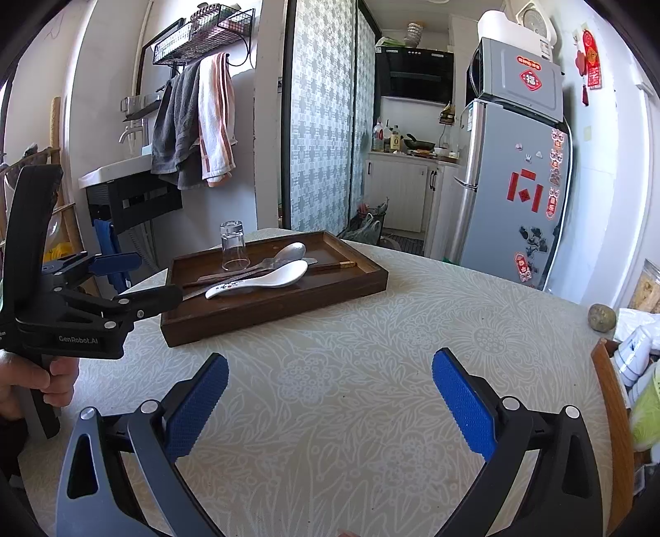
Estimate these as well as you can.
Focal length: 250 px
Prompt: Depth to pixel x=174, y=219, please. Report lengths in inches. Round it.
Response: 36 inches.

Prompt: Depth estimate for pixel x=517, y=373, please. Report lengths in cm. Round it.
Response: 20 centimetres.

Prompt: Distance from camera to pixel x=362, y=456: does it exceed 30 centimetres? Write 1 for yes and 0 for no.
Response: 0

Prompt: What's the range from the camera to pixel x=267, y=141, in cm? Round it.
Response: 71 centimetres.

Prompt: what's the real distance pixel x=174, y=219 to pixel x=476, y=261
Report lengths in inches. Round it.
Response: 48 inches.

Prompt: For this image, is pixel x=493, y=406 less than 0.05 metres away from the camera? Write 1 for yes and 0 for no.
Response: 0

